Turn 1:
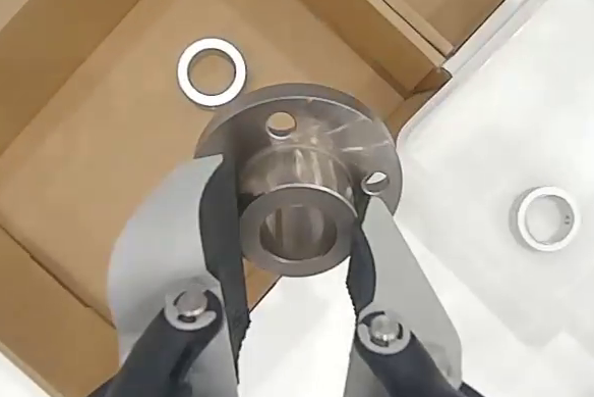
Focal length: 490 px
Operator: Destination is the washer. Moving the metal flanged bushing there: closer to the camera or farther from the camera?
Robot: Farther
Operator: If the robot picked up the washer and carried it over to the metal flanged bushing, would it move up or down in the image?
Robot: Up
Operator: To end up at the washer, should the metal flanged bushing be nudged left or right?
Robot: Right
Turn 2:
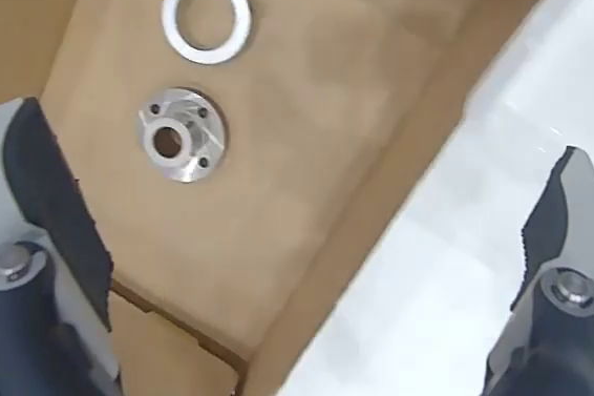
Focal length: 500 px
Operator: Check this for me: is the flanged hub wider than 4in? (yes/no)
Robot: No
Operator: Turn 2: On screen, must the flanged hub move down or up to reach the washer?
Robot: Up
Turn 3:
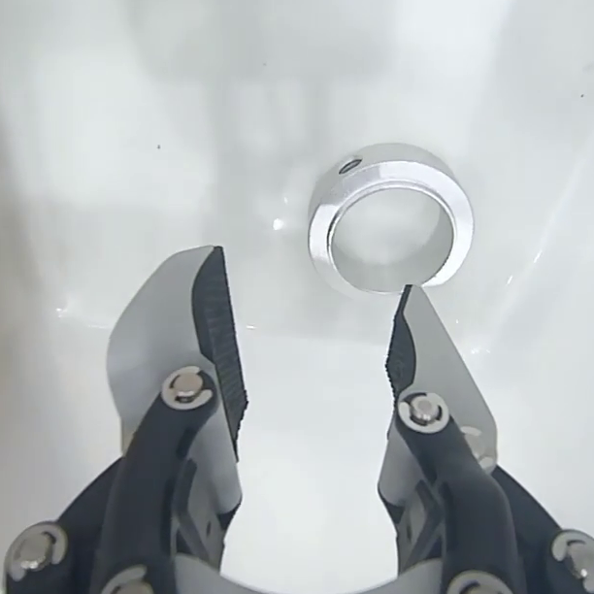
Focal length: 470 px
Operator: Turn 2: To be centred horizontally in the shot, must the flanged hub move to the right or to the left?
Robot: Right
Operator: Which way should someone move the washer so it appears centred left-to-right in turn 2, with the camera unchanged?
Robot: Right
